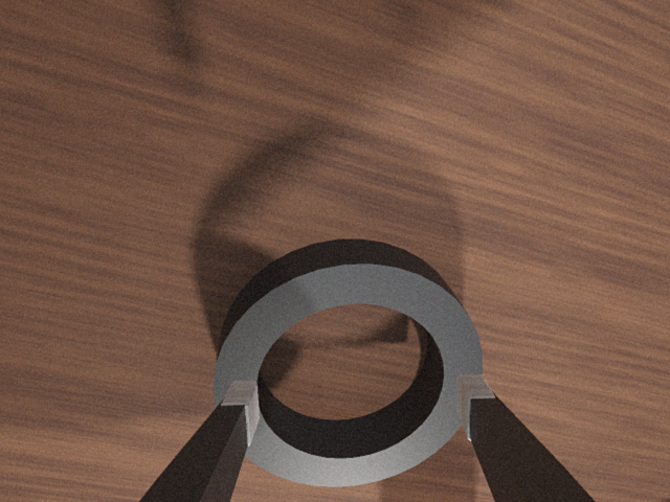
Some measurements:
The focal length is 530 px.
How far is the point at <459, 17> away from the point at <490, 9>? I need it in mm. about 11 millimetres
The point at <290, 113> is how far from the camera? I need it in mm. about 188 millimetres
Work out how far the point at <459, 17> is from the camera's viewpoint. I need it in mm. about 182 millimetres
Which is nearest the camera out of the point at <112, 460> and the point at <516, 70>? the point at <516, 70>
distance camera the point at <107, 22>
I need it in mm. about 170 millimetres
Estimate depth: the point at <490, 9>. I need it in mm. about 182 millimetres
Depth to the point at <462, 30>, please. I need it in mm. about 184 millimetres
